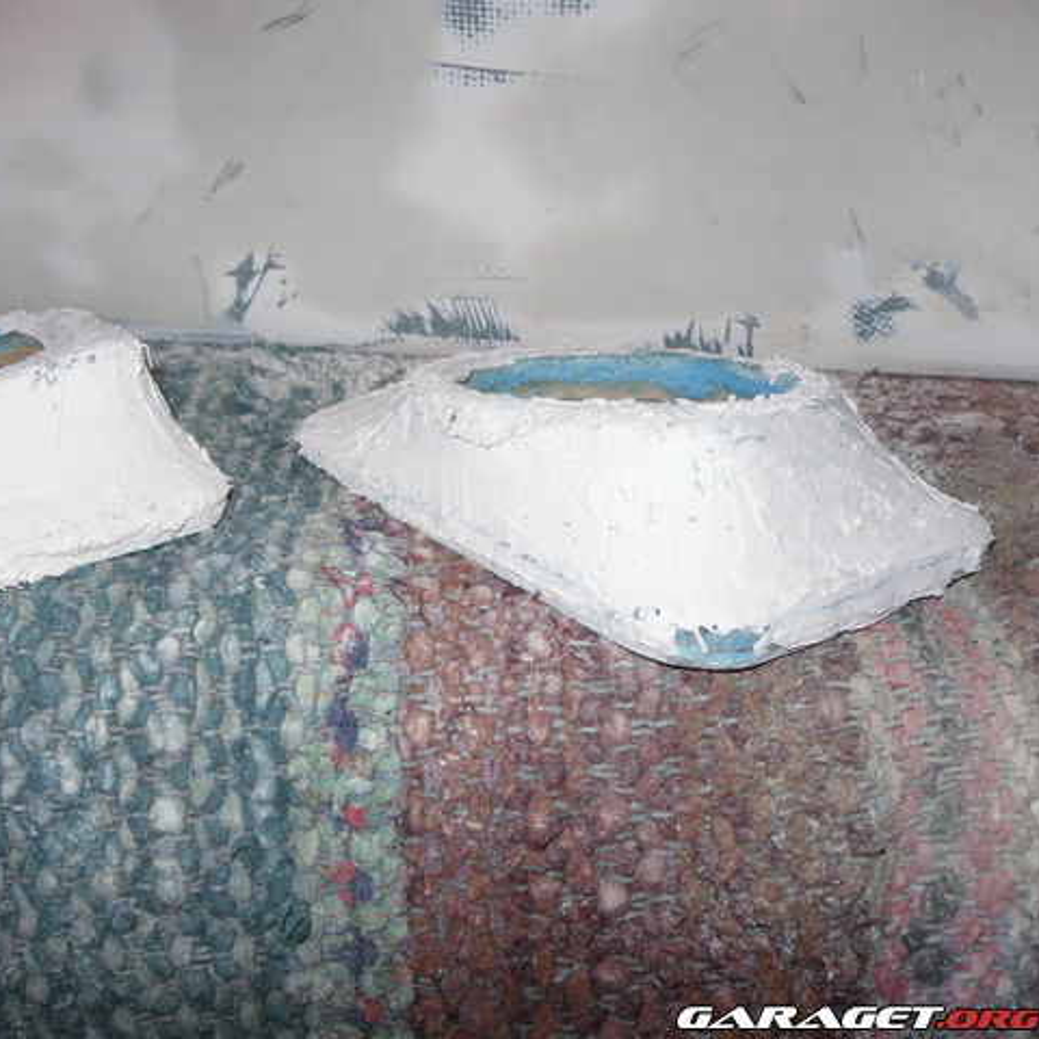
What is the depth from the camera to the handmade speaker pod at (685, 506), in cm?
58.5
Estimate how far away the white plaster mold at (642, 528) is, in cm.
58.5
